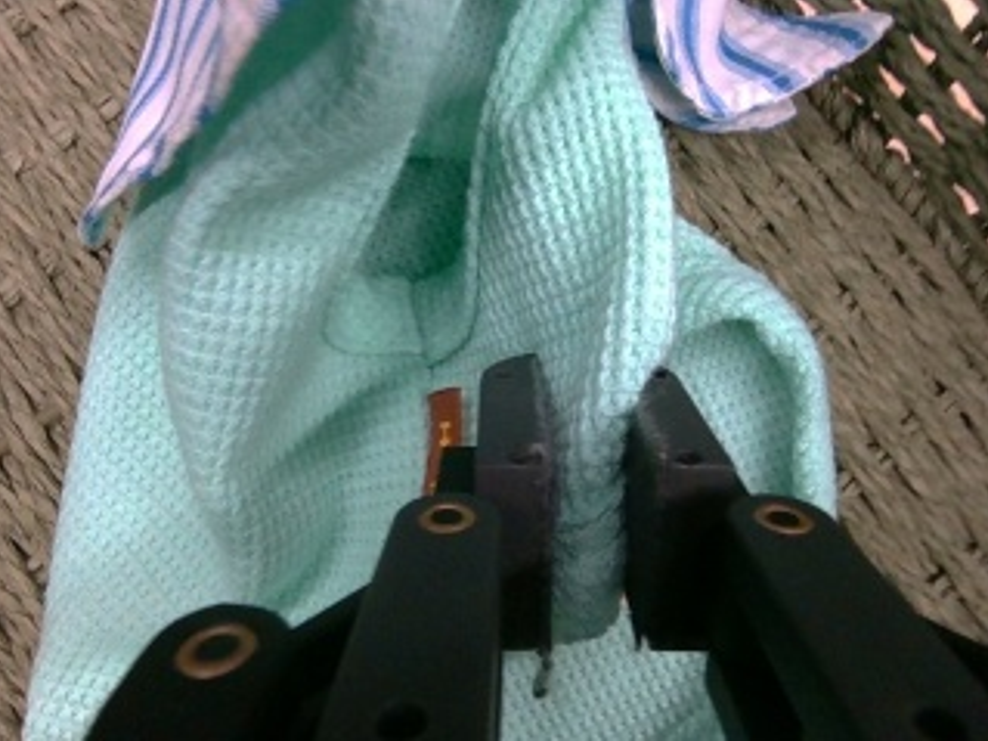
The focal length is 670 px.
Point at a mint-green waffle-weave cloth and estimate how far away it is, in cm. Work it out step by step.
Location: (407, 224)
Opposite edges: (87, 365), (821, 370)
Span in pixels = √((821 − 87)² + (370 − 365)²) = 734 px
Actual span ≈ 12.4 cm
Distance from the camera = focal length × actual span ÷ span in pixels = 670 × 12.4 ÷ 734 = 11.3 cm
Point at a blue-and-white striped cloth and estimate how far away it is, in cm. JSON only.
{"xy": [729, 57], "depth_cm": 12.8}
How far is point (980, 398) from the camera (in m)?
0.137
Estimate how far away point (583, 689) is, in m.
0.119
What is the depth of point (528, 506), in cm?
7.6
